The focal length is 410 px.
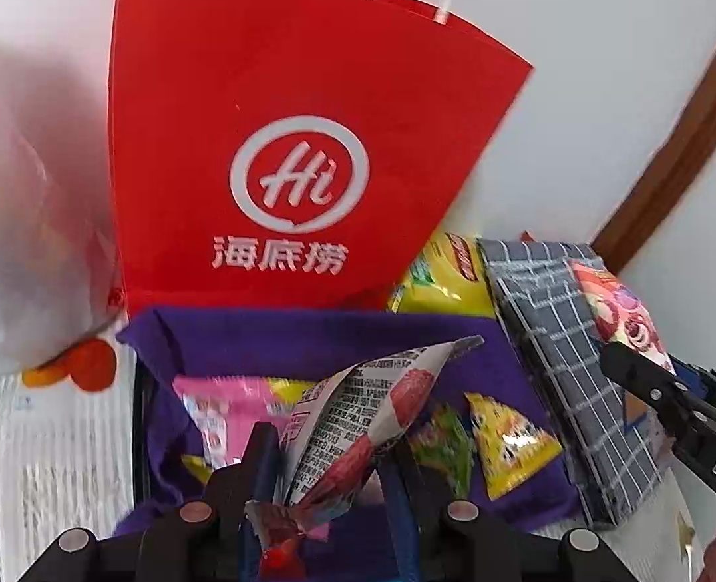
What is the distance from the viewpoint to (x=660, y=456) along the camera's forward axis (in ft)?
1.223

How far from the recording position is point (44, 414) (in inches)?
8.63

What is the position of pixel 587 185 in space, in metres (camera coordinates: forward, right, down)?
(0.513, 0.332, -0.158)

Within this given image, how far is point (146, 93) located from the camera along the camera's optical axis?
16.5 centimetres

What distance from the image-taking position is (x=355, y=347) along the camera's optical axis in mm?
350

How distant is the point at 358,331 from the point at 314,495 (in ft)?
0.873

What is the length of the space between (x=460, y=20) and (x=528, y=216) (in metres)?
0.333

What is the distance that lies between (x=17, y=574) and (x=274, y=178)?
0.302 m

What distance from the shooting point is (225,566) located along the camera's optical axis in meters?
0.057

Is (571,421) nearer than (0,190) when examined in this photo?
No

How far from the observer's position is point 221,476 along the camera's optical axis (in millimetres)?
82

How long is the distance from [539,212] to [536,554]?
1.764ft

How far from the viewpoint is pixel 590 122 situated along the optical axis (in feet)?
1.377

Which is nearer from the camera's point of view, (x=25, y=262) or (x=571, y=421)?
(x=25, y=262)

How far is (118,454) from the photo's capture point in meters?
0.227

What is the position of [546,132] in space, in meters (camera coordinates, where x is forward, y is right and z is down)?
(0.415, 0.220, -0.187)

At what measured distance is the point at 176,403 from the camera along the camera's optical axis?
254 mm

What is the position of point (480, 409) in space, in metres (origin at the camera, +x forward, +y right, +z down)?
(0.306, 0.099, 0.092)

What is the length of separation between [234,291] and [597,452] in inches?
13.71

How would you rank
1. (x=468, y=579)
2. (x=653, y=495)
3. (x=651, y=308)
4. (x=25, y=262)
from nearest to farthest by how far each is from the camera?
1. (x=468, y=579)
2. (x=25, y=262)
3. (x=653, y=495)
4. (x=651, y=308)

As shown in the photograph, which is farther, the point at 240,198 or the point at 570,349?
the point at 570,349

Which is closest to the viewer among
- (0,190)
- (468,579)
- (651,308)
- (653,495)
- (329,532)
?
(468,579)

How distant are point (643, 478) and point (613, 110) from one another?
0.438m
